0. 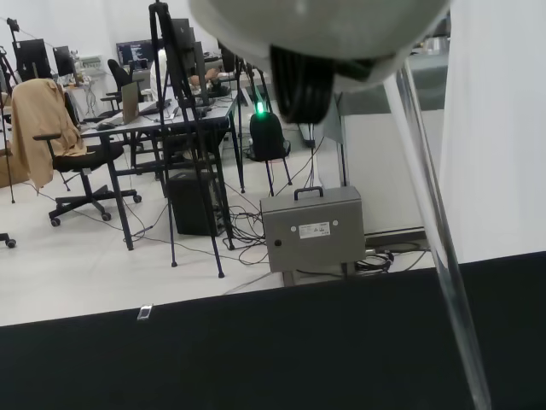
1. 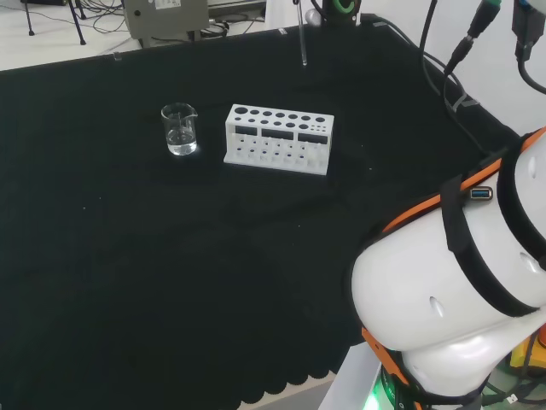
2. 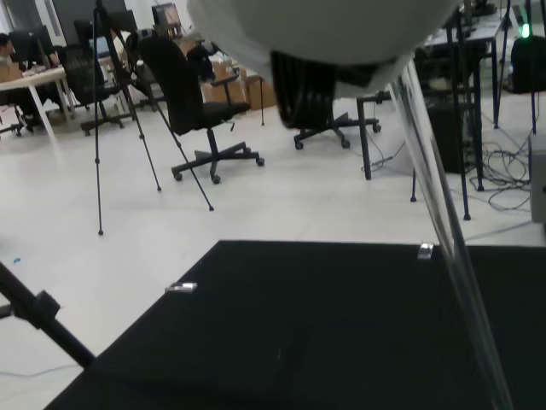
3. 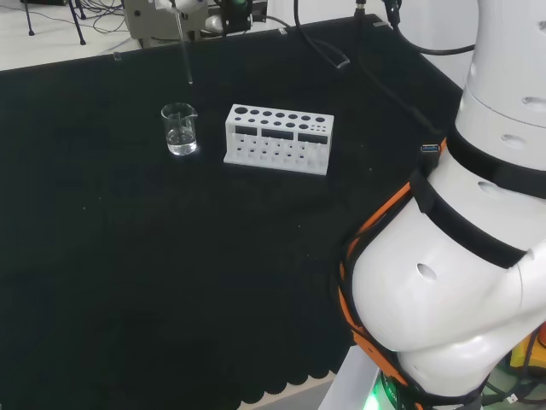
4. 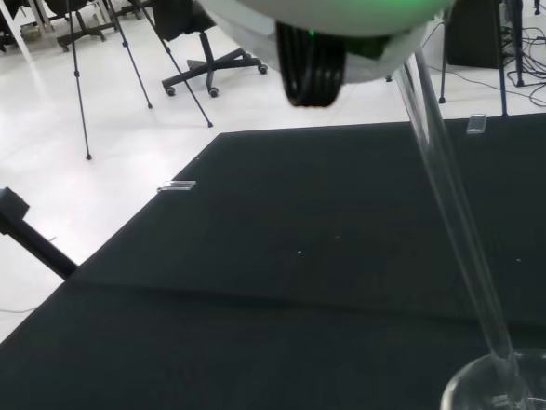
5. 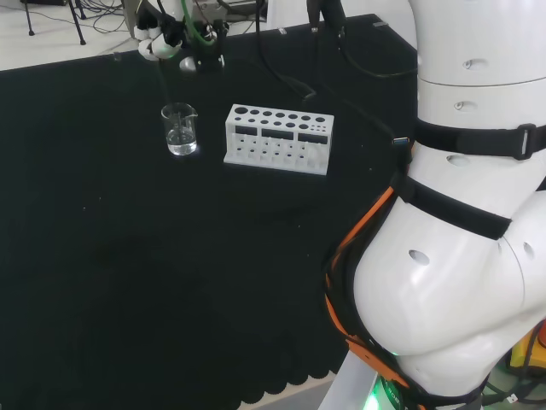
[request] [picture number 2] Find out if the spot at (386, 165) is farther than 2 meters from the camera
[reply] yes
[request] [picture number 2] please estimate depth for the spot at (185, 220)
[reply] approx. 2.96 meters
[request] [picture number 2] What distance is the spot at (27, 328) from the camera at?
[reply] approx. 2.17 meters
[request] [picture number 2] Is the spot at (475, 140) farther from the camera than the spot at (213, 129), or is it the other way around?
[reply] the spot at (213, 129)
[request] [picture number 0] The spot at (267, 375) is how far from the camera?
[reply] approx. 0.66 meters
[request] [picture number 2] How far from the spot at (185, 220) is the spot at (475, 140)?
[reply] approx. 1.62 meters
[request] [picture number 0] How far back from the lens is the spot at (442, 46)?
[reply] approx. 2.90 meters
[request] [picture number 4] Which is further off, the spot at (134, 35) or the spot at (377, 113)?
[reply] the spot at (134, 35)
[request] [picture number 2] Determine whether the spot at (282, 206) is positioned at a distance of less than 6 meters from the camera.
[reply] yes
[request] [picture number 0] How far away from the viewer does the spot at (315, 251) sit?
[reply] approx. 2.34 meters
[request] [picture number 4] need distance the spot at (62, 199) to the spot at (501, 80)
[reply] approx. 1.92 meters
